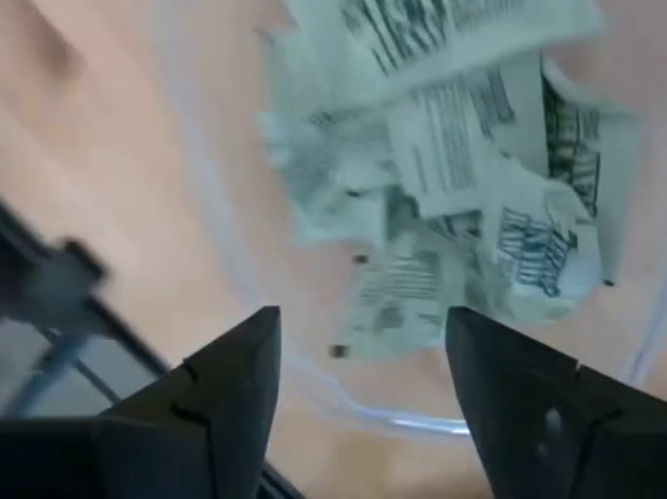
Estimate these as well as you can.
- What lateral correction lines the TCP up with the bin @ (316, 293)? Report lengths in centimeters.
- left: 1.1 centimeters
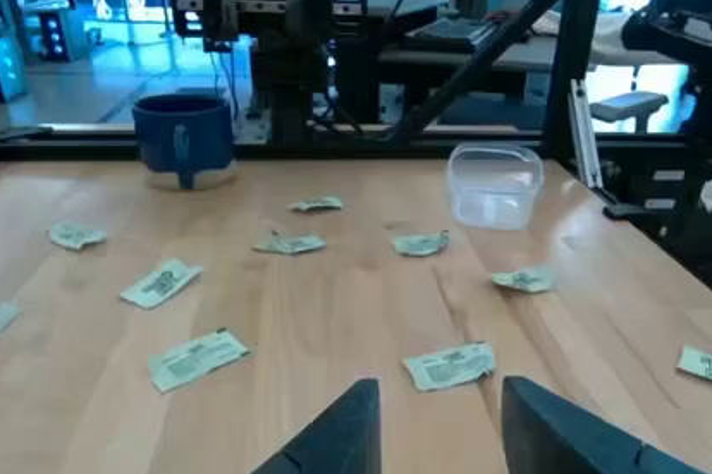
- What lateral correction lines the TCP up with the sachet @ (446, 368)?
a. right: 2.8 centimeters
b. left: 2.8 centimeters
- a
